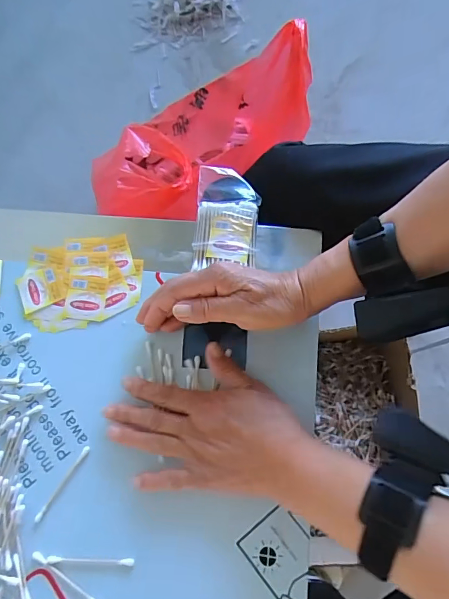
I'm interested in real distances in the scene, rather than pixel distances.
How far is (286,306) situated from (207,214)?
0.449ft

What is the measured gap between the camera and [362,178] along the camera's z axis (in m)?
0.39

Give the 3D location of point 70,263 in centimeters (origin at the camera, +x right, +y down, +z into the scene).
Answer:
(-15.5, -3.6, 41.9)

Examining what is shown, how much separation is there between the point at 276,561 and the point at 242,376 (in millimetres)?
152

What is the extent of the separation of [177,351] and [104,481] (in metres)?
0.13

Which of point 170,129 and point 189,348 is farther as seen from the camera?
point 170,129

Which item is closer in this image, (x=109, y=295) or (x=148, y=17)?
(x=109, y=295)

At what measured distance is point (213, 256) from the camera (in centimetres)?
40.2

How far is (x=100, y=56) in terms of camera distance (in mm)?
1092

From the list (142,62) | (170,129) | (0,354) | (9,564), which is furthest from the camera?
(142,62)

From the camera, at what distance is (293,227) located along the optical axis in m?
0.42

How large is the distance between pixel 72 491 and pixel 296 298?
25.6cm

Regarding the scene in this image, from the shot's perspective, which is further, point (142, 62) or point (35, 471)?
point (142, 62)

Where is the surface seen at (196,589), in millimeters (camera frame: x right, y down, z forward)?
(-23, 235, 339)

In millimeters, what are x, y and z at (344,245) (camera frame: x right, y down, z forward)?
(95, -43, 331)

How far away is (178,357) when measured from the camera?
0.39 metres

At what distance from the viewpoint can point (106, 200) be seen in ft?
2.08

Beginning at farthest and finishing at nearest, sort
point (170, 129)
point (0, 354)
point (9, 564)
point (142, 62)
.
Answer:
point (142, 62) → point (170, 129) → point (0, 354) → point (9, 564)

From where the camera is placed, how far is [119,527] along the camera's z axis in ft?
1.17

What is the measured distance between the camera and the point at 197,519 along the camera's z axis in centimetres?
35.6

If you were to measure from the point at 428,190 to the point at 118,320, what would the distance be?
11.34 inches

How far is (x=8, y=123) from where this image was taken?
1.07 m

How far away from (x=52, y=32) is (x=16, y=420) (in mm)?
1169
